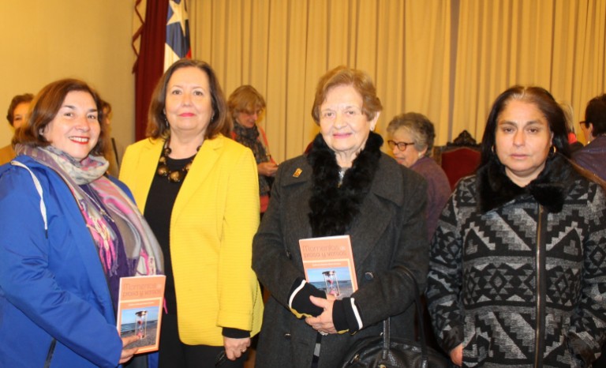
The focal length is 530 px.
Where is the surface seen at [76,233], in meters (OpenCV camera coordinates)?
(-0.79, 0.17, 1.85)

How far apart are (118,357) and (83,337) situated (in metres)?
0.14

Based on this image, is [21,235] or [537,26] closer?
[21,235]

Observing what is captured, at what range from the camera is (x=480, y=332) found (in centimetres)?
199

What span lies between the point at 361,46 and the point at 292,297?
18.2 ft

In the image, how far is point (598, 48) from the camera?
21.1 feet

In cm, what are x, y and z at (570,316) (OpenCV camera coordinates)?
(98, 48, 195)

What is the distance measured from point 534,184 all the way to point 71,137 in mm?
1749

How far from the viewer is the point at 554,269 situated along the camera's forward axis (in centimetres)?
192

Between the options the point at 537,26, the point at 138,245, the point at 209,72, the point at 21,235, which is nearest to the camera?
the point at 21,235

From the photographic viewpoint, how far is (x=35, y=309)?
1.72 meters

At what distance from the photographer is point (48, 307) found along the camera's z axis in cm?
173

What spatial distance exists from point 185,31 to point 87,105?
4754mm

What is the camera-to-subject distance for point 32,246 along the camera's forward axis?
175 centimetres

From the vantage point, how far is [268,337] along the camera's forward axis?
2203 millimetres

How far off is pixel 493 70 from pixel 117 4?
185 inches

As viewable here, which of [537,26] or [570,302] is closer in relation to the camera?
[570,302]

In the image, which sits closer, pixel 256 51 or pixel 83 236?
pixel 83 236

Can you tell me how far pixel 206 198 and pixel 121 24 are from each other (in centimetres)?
503

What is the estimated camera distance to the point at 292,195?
2.26 m

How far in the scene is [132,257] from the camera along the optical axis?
2.07 metres

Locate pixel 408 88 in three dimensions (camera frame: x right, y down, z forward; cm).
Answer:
(137, -124, 693)

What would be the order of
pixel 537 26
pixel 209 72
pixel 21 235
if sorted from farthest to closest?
pixel 537 26 > pixel 209 72 > pixel 21 235
